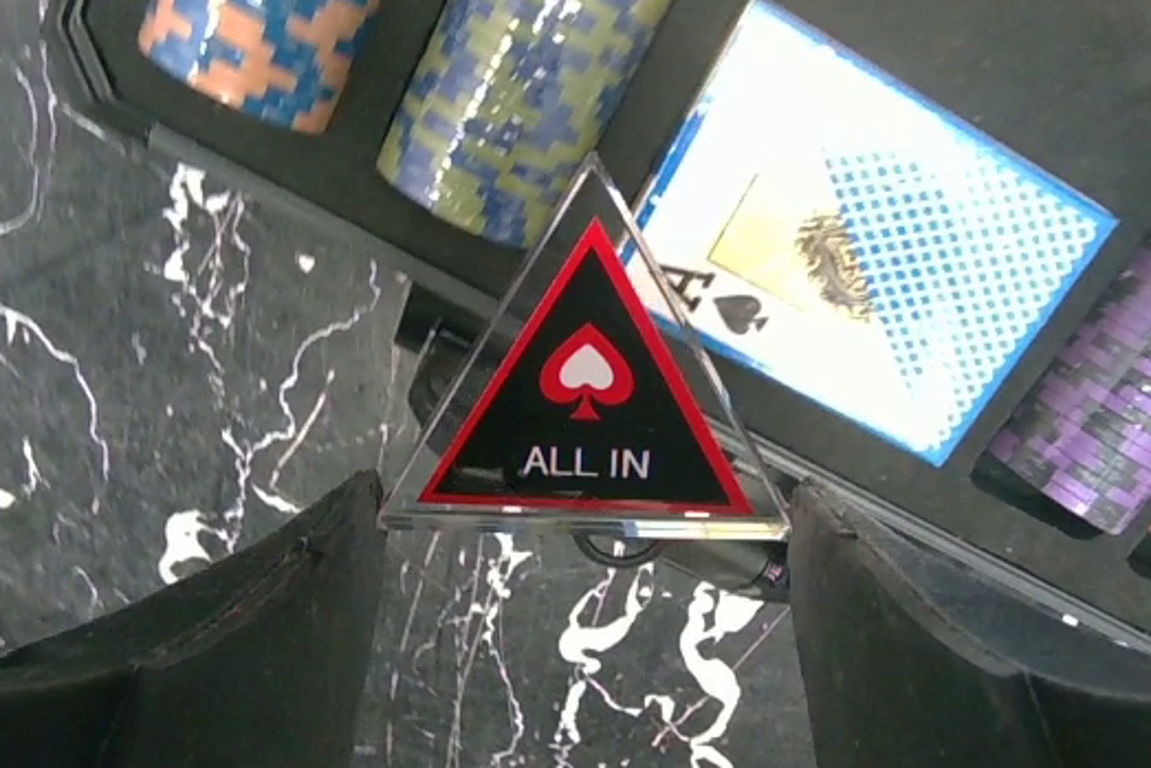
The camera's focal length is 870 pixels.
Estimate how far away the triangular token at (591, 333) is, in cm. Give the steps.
True span ~ 5.8 cm
Edges: (584, 532), (598, 169)
Span in the image = sqrt((598 - 584)**2 + (532 - 169)**2) = 363 px
Distance from the camera = focal length * true span / span in the image = 870 * 5.8 / 363 = 13.9 cm
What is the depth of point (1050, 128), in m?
0.181
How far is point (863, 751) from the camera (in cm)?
10.8
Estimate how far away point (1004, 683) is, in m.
0.071
